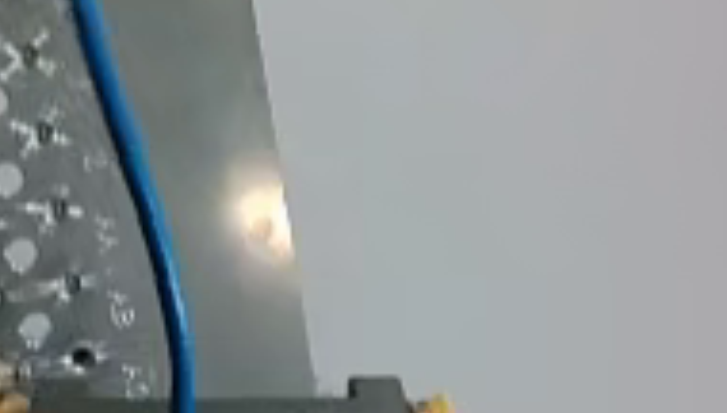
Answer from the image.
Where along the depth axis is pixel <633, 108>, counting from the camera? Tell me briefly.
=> Close to 36.9 cm.
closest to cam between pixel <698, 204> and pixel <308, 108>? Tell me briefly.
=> That would be pixel <308, 108>.
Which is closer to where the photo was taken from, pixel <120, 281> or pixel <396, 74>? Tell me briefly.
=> Pixel <120, 281> is in front.
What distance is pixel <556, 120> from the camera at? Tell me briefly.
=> About 35.9 cm from the camera.
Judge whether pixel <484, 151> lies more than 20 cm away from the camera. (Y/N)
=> Y
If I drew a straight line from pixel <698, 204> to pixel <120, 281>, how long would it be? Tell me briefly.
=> Estimated: 18.8 cm.
